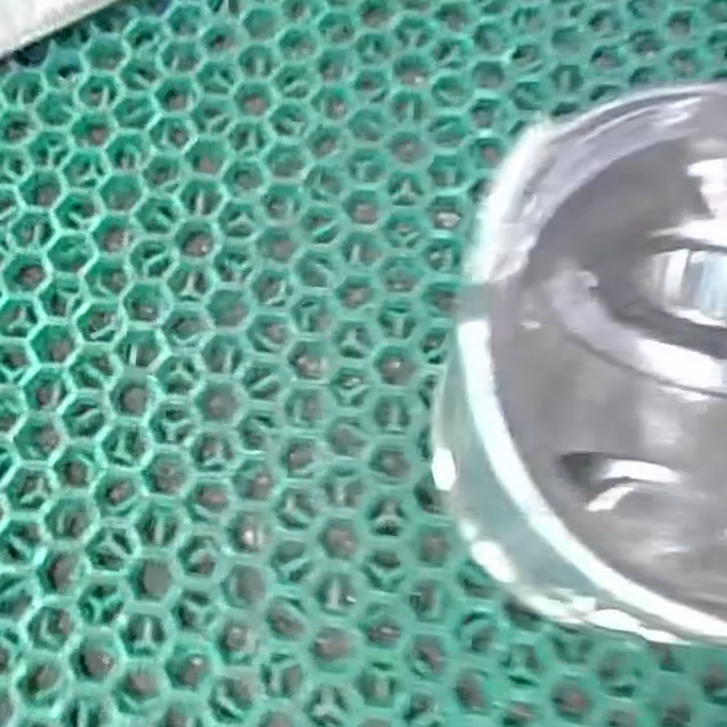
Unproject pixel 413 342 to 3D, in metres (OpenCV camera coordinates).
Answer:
(0.012, -0.005, 0.211)

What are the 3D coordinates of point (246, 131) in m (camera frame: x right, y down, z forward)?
(-0.031, -0.062, 0.229)

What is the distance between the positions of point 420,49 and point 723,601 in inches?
6.65

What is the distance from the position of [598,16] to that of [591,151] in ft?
0.386

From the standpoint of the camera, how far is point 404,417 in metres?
0.208

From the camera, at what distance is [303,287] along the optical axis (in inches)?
8.40

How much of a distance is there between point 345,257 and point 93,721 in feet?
0.398

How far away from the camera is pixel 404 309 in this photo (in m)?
0.216

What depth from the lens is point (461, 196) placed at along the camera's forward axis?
0.730 feet

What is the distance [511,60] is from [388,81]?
34mm

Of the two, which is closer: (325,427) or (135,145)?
(325,427)

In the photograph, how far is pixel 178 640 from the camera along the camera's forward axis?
19.1 cm

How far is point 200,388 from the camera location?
0.206 meters

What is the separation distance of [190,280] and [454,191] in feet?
0.233

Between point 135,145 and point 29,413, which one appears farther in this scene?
point 135,145

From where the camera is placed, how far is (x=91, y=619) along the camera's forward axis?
0.193 metres

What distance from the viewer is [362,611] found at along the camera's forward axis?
19.4 centimetres

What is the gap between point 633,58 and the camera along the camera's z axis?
0.235m

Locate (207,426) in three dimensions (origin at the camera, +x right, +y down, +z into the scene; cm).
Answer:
(-3.7, 1.5, 20.5)
